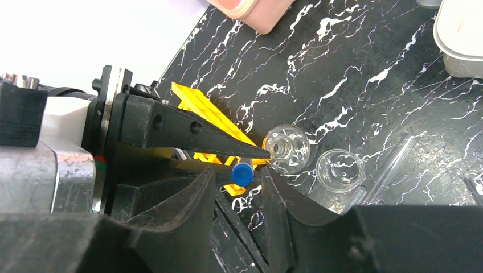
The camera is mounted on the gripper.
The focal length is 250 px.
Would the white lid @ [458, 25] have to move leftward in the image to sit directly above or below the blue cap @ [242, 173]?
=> yes
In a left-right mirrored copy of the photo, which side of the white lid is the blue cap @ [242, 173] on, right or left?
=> right
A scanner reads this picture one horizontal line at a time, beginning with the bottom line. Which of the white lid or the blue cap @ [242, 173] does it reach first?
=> the blue cap
